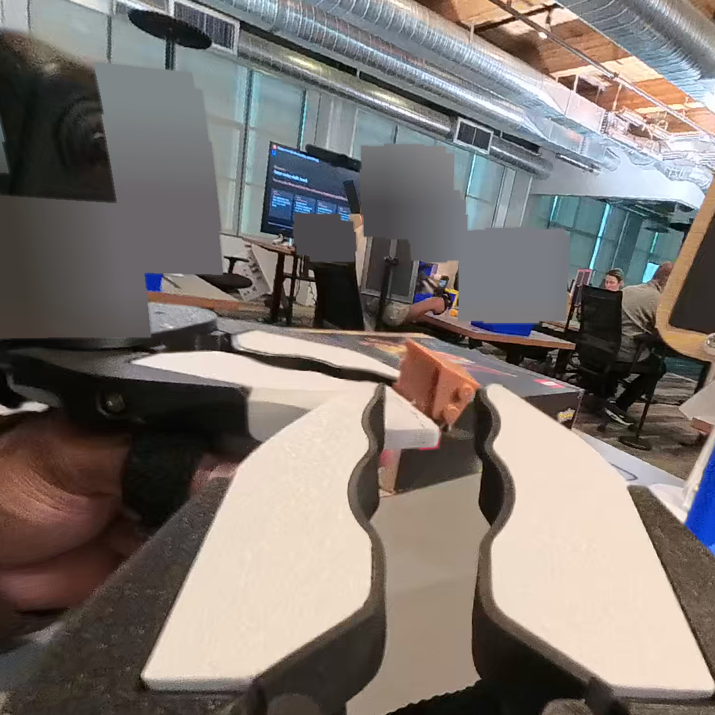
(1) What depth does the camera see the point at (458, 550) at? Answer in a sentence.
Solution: Seen from the camera, the point at (458, 550) lies at a depth of 13.2 inches.
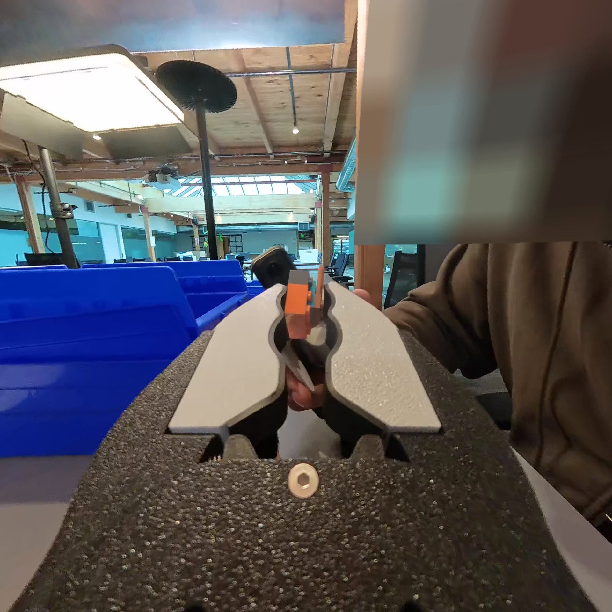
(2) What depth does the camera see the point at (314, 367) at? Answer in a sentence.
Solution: Seen from the camera, the point at (314, 367) lies at a depth of 9.4 inches.
